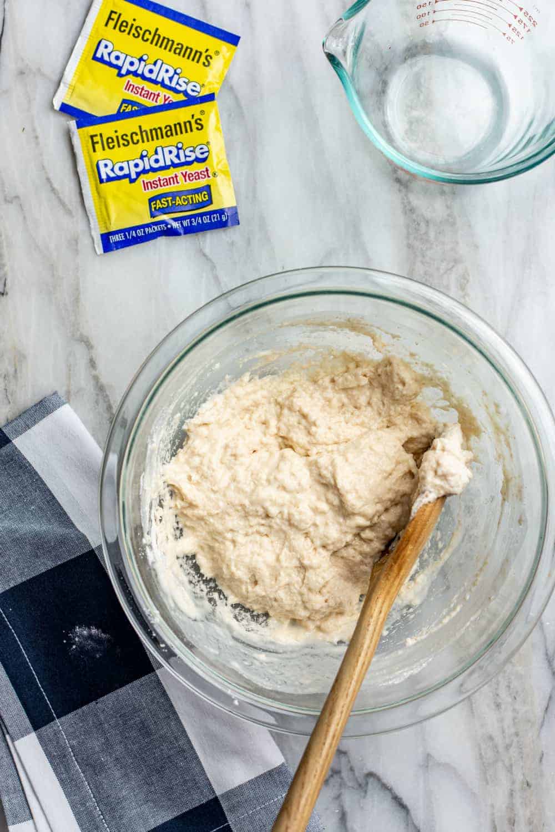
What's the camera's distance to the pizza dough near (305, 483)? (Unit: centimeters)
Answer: Its depth is about 57.3 cm.
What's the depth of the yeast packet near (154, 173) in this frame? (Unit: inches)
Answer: Roughly 24.6 in.
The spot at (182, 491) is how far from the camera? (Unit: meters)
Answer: About 0.586 m.
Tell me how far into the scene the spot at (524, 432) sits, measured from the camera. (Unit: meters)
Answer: Roughly 0.558 m from the viewpoint.
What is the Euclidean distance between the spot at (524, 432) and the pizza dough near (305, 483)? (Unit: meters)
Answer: roughly 0.114 m
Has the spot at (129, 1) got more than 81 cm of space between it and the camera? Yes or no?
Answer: no
